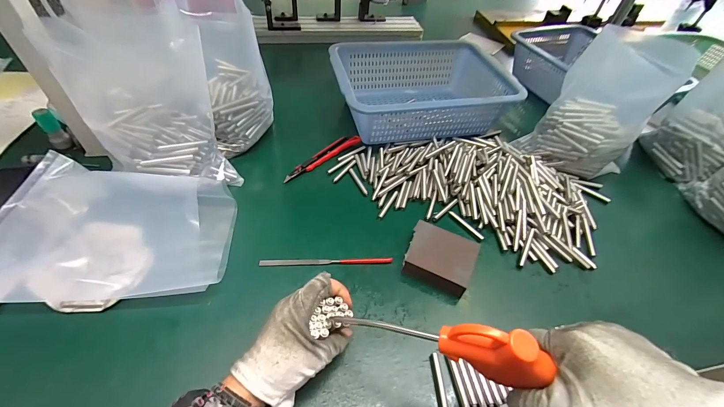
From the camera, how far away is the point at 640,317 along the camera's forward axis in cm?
65.3

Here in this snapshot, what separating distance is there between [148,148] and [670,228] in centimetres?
82.5

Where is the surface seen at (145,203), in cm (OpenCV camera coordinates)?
(-25.6, 0.0, 38.5)

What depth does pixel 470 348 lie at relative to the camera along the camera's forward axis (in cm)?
22.2

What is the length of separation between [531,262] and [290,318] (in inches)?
12.33

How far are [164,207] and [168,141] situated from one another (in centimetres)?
10.8

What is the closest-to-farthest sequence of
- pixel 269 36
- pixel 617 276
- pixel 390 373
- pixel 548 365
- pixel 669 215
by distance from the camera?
pixel 548 365 → pixel 390 373 → pixel 669 215 → pixel 617 276 → pixel 269 36

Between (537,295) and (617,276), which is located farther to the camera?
(617,276)

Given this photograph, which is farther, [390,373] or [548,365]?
[390,373]

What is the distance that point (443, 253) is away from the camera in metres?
0.397

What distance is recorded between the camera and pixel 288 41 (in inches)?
34.06

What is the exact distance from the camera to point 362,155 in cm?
54.3

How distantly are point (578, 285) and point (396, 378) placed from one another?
0.858 ft

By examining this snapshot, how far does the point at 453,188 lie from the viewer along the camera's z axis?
496 mm

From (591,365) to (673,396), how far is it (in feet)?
0.115

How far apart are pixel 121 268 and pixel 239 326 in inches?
5.97

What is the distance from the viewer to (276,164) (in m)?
0.618

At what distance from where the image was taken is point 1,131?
1.785 feet

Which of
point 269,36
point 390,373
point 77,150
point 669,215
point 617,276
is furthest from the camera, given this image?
point 269,36

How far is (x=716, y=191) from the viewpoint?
48.0 centimetres

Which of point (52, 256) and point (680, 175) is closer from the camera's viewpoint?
point (52, 256)

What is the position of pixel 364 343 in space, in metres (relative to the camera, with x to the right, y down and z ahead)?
(0.003, 0.144, 0.337)

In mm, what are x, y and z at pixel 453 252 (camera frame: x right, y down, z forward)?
(112, 59, 399)
